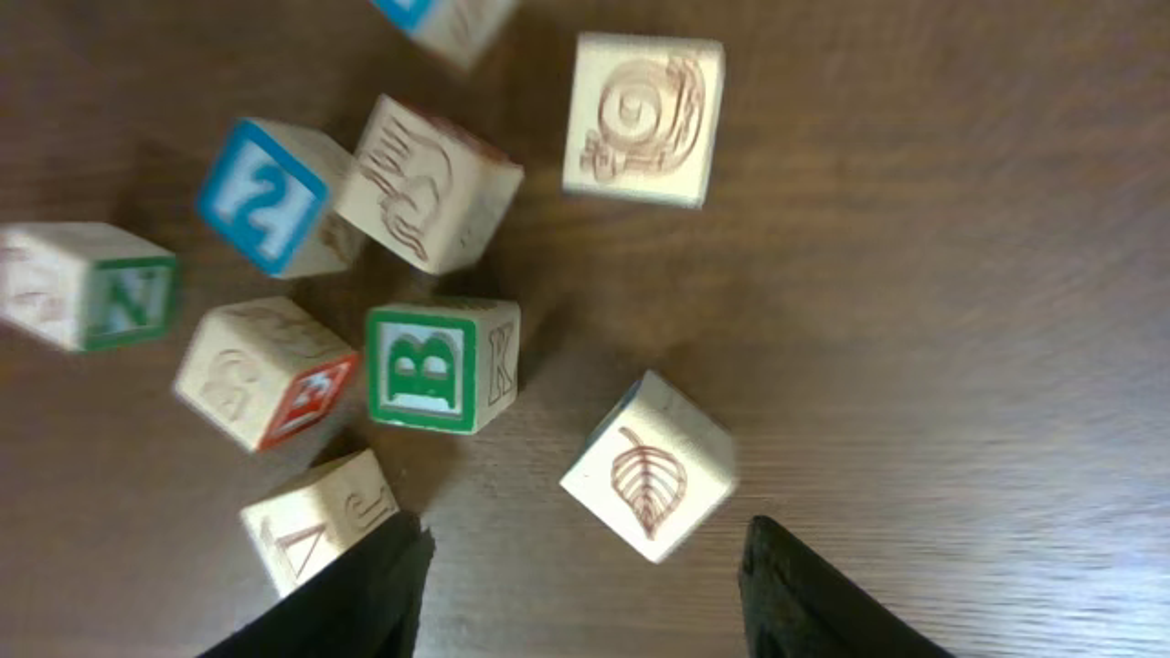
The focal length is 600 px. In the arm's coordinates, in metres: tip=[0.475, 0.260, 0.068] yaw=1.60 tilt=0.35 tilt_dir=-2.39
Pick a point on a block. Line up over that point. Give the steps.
Block: at (651, 477)
Going straight down, the gripper lands at: (625, 447)
Error right in the image ≈ 0.006 m
Error up in the image ≈ -0.006 m
Image right, in the arm's axes = (cos(yaw), sin(yaw)) = (cos(1.60), sin(1.60)) = (-0.029, 1.000)
Image up, in the arm's axes = (-sin(yaw), cos(yaw)) = (-1.000, -0.029)
Move = error right × image right + error up × image up = 0.006 × (-0.029, 1.000) + (-0.006) × (-1.000, -0.029) = (0.006, 0.006) m
Target = tip + move = (0.475, 0.260) + (0.006, 0.006) = (0.481, 0.266) m
Distance to move = √(0.006² + 0.006²) = 0.008 m
Lined up before the move (within 0.02 m)? 0.008 < 0.02, so yes
